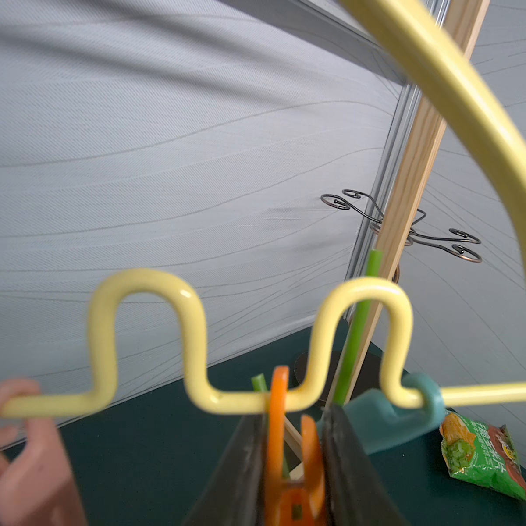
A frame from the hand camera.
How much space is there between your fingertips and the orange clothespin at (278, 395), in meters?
0.016 meters
